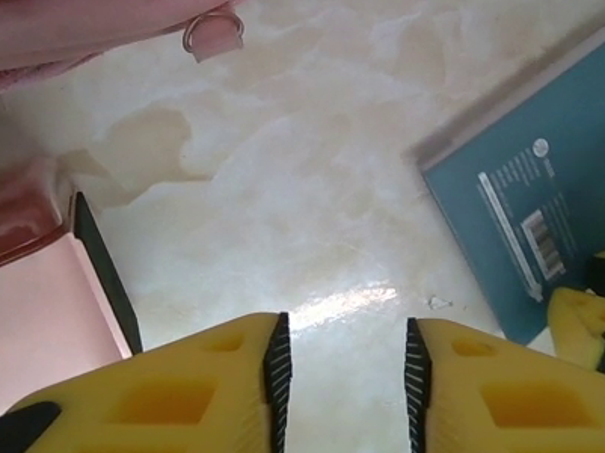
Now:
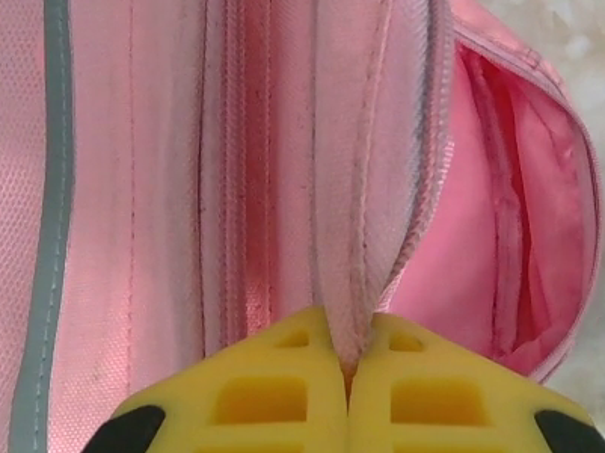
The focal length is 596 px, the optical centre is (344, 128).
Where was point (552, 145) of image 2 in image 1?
out of view
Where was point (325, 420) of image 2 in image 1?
on the gripper
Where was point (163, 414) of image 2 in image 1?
on the gripper
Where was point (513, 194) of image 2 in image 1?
out of view
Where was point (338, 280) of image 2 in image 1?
moved
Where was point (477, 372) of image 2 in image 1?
on the gripper
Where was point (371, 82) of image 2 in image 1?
out of view
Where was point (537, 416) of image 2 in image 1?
on the gripper
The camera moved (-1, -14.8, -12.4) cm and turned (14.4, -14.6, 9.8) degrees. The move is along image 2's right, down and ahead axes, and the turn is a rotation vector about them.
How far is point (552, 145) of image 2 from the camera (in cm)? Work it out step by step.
Same point in image 1: out of view, so can't triangulate
Depth by eye: about 30.3 cm
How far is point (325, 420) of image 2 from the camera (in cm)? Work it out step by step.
Same point in image 1: it moves with the camera, so can't triangulate
Depth by eye: about 6.2 cm
